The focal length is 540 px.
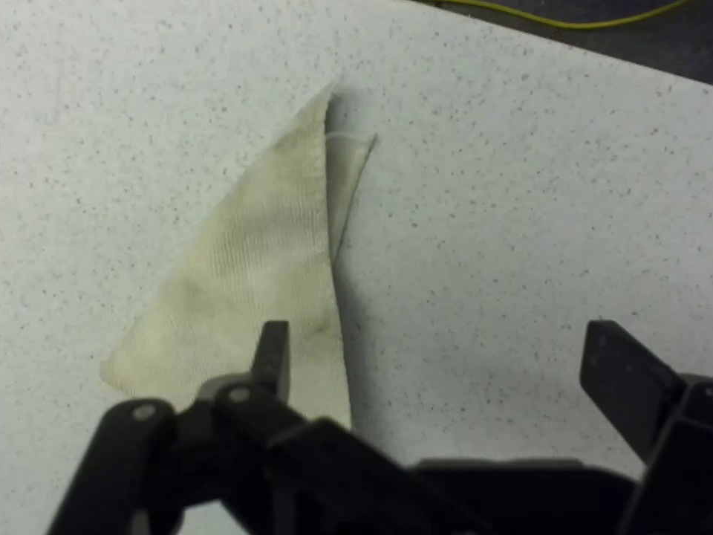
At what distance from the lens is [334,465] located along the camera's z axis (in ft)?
0.286

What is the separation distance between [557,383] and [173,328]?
8.30 inches

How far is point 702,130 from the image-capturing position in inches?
10.26

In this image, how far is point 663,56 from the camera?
105.1cm

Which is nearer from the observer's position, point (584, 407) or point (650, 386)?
point (650, 386)

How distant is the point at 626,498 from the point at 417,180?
20.3cm

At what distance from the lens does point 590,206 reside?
0.274 meters

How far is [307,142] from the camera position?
0.248 metres

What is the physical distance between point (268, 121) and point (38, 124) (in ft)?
0.398

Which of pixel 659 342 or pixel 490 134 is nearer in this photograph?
pixel 490 134

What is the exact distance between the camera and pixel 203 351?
292 millimetres

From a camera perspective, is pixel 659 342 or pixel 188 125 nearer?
pixel 188 125

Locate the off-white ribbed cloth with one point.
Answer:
[259,267]

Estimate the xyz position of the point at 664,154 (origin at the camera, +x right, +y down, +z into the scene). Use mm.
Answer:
(144, -53, 265)

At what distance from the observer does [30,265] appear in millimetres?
299

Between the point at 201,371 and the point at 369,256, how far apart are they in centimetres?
11.2

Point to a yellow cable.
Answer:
(571,26)

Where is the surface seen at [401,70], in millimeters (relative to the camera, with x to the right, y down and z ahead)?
(21, -93, 259)

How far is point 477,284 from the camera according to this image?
289 mm
